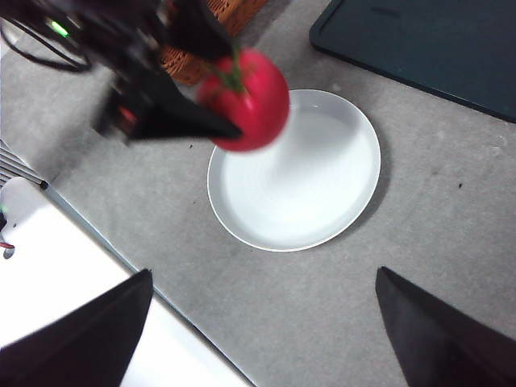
**Question:** How far away along the pointing direction is the tomato at (x=251, y=100) from the gripper fingertips?
**Answer:** 0.15 meters

**Question:** Identify the one nearer the gripper fingertips: the plate at (x=322, y=194) or the white block at (x=65, y=291).
**Answer:** the plate

**Question:** Determine the lateral and vertical displacement of the end effector required to align it with the tomato at (x=251, y=100) in the end effector's frame.
**Answer:** left by 0.01 meters, then up by 0.04 meters

